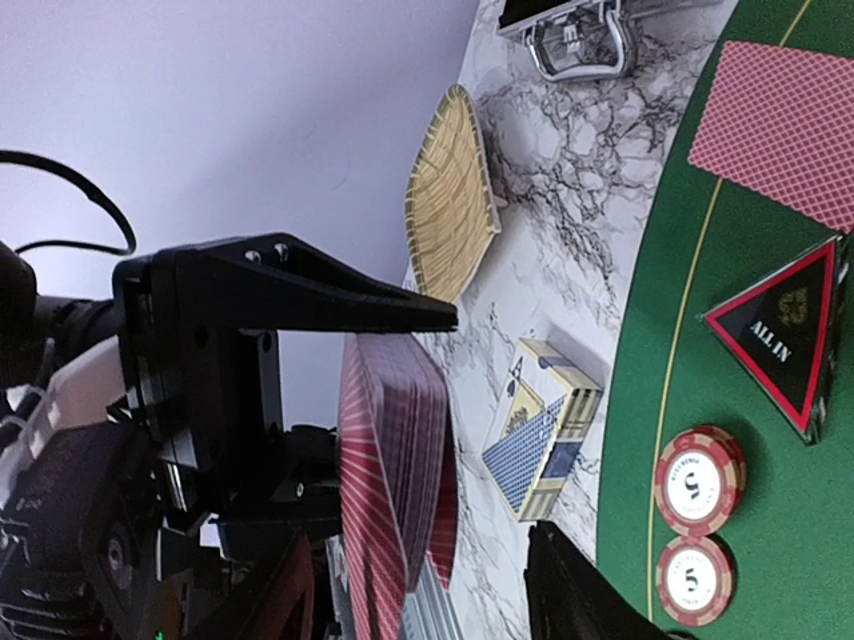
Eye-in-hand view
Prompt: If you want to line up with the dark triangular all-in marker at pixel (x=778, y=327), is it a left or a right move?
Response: right

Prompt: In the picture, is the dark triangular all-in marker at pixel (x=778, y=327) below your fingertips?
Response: no

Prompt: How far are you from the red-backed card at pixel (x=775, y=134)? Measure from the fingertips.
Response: about 18.7 centimeters

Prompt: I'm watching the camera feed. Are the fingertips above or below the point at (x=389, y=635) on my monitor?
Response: above

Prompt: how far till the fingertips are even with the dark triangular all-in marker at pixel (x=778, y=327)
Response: about 4.5 centimeters

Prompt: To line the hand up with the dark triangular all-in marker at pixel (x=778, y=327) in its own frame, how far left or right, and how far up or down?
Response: right by 12.0 centimeters and up by 3.2 centimeters

